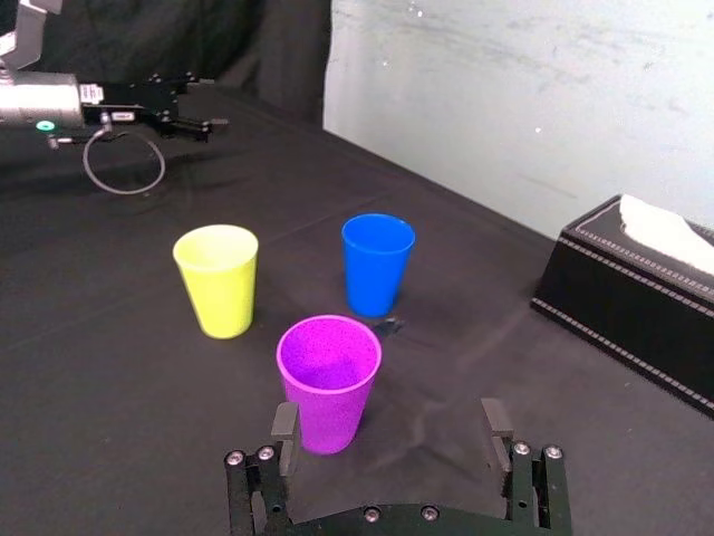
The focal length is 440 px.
How long is the yellow-green cup at <218, 280>, as best you can tell? I need it in cm. Answer in JSON.
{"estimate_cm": 10}
Looking at the picture, what's the actual width of the yellow-green cup at <218, 280>? I need it in cm. Answer in JSON.
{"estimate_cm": 5}
How far from the camera would you say the yellow-green cup at <218, 280> is? I need it in cm. Answer in JSON.
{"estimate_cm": 33}
Give me the depth of the purple cup at <329, 381>. I need it in cm. Answer in JSON.
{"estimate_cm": 33}
